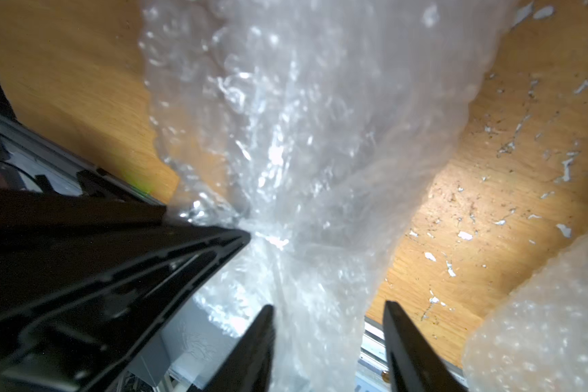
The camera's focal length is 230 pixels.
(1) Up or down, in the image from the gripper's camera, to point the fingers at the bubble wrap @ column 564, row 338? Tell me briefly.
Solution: Down, in the image.
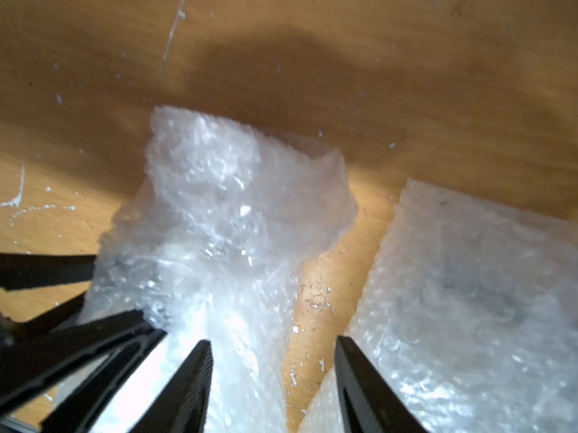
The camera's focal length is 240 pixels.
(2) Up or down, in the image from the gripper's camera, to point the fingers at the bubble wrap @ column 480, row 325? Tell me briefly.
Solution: Up, in the image.
